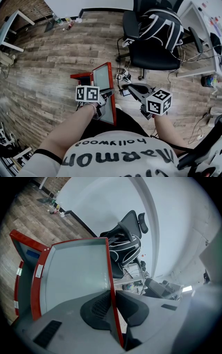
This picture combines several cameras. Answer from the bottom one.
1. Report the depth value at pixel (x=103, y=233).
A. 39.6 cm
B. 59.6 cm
B.
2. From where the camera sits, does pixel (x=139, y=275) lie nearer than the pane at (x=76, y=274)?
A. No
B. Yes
A.
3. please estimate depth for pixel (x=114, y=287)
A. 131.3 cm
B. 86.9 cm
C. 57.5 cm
A.
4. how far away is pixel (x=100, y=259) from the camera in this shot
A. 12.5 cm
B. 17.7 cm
A.
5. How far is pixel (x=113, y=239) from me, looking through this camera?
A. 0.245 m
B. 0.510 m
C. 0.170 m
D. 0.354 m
B.
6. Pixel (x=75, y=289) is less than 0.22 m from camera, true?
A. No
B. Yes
B.
